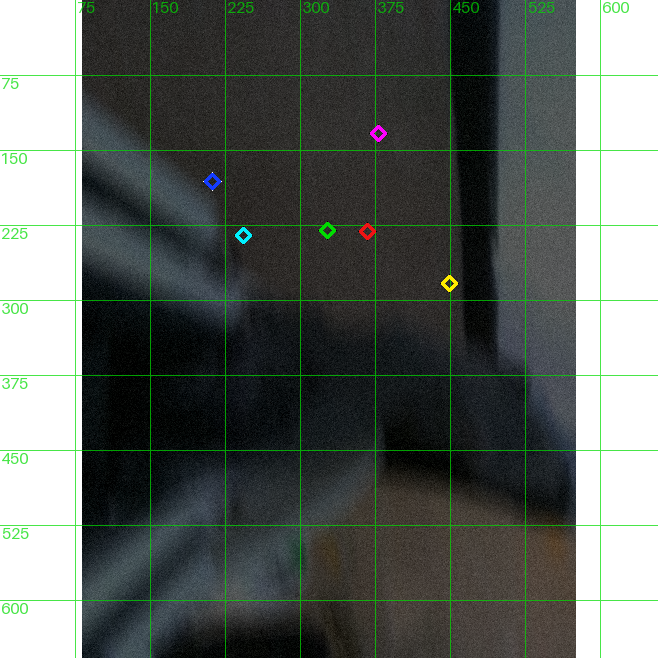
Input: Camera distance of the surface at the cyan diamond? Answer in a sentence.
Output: From the viewpoint of this photo, the surface at the cyan diamond is 0.419 m away.
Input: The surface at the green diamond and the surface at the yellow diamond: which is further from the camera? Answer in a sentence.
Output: Between the surface at the green diamond and the surface at the yellow diamond, the greater distance from the camera belongs to the surface at the yellow diamond.
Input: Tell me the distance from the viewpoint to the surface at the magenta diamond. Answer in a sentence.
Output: The picture puts the surface at the magenta diamond at a depth of 0.425 m.
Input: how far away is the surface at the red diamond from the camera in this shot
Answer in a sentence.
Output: The surface at the red diamond appears at a camera distance of 0.474 m.
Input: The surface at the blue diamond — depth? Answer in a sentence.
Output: The surface at the blue diamond is at a depth of 0.384 m.
